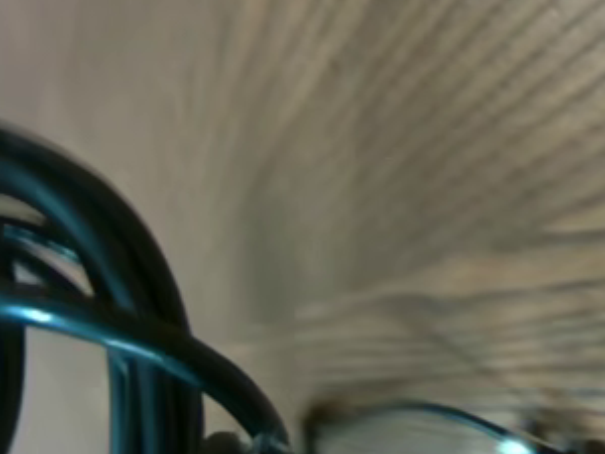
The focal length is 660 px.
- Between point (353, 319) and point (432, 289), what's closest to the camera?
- The nearer one is point (432, 289).
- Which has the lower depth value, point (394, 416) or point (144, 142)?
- Point (394, 416) is nearer the lens.
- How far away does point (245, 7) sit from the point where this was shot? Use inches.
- Estimated at 9.8 inches.
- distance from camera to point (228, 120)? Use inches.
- 11.3 inches from the camera.
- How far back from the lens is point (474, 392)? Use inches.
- Roughly 7.9 inches from the viewpoint.
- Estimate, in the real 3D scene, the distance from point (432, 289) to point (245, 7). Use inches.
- I get 5.0 inches.
